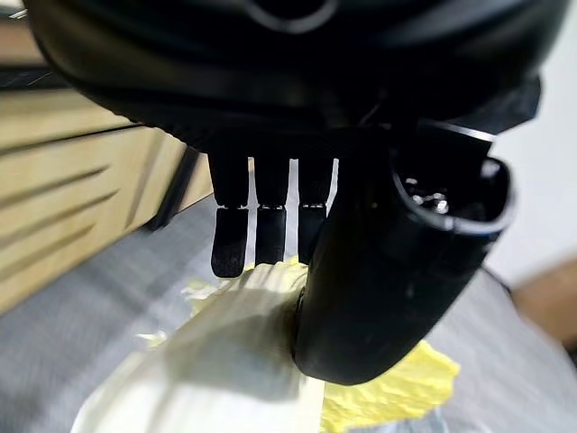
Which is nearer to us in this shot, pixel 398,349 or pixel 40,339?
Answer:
Pixel 398,349
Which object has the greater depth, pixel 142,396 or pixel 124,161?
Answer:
Pixel 124,161
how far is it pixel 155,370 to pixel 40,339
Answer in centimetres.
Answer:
About 75.7 cm
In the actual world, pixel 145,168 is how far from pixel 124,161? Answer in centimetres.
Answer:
About 8.7 cm
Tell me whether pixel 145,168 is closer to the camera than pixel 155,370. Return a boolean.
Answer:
False
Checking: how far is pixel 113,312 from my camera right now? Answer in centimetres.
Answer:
About 71.3 cm
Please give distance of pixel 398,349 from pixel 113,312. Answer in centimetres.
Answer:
About 84.8 cm
